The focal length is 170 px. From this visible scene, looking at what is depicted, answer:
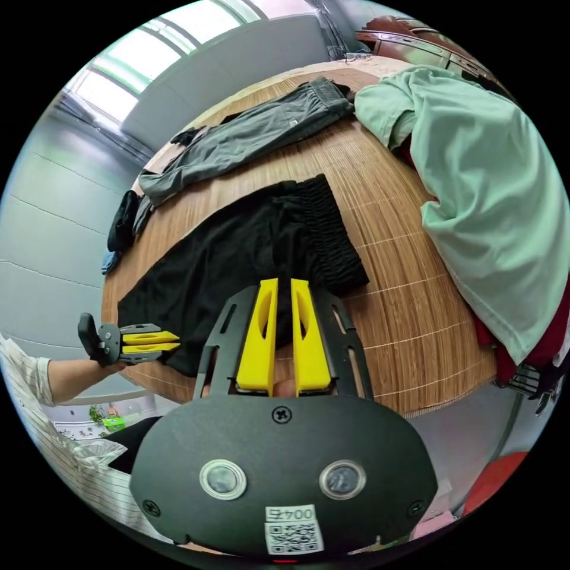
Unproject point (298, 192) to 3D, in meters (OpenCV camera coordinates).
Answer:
(0.021, -0.134, 0.206)

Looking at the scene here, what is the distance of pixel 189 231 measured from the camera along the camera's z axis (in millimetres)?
346

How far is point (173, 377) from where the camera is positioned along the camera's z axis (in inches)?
11.41

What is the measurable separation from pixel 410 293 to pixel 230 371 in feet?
0.681

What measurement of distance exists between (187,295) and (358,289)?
291 millimetres

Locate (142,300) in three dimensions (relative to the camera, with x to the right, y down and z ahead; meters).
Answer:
(-0.391, 0.029, 0.364)

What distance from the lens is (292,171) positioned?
26.8cm

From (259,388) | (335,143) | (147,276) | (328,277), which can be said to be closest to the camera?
(259,388)

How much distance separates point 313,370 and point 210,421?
0.145 feet

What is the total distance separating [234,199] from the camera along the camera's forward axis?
1.011 ft

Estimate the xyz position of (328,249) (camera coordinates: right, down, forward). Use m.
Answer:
(0.053, -0.047, 0.187)

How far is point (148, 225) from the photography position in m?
0.464

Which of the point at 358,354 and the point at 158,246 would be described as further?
the point at 158,246

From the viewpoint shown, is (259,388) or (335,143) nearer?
(259,388)

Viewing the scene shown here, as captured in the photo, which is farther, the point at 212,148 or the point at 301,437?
the point at 212,148

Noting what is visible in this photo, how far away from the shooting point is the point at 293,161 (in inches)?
10.74

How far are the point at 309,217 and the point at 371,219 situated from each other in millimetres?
90

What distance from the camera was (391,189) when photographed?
19.3 cm

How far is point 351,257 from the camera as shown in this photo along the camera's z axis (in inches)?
6.86

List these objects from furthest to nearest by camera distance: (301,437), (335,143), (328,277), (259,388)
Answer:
(335,143)
(328,277)
(259,388)
(301,437)

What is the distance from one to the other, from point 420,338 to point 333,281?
5.09 inches

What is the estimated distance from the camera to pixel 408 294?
0.553 ft

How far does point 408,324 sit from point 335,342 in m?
0.153
